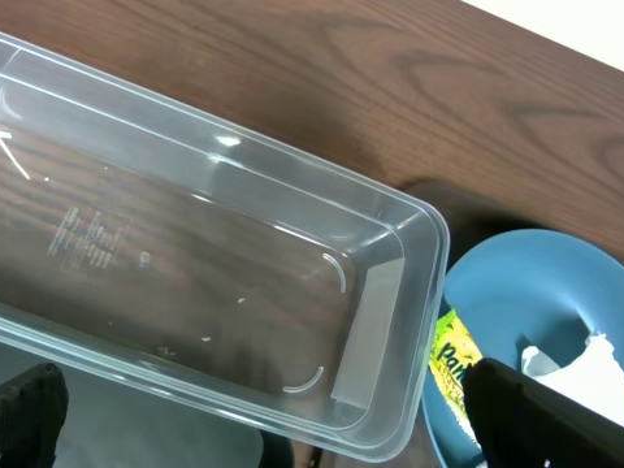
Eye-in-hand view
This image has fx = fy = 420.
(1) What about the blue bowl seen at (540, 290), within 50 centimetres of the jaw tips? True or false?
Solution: True
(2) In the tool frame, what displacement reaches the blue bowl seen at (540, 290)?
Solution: Right 21.0 centimetres, then down 10.8 centimetres, then forward 20.0 centimetres
